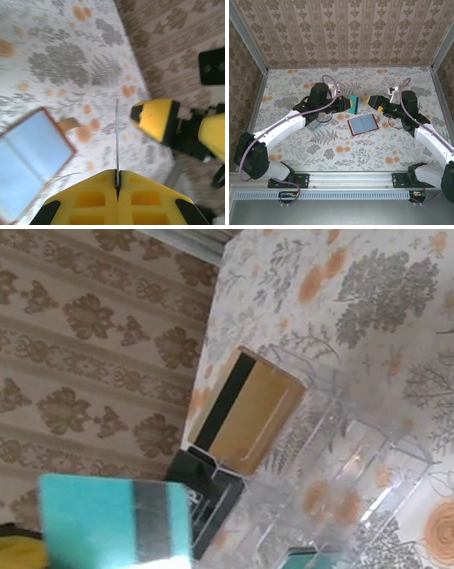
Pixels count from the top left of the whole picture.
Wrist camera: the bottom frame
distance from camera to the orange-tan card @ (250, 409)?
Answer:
39.2 cm
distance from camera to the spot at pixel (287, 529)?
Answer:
48.0 cm
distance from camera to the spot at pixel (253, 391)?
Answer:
38.9 cm
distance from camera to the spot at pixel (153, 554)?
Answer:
14.6 cm
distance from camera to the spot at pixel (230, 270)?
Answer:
80.3 cm
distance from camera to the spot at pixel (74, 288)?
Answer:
81.7 cm
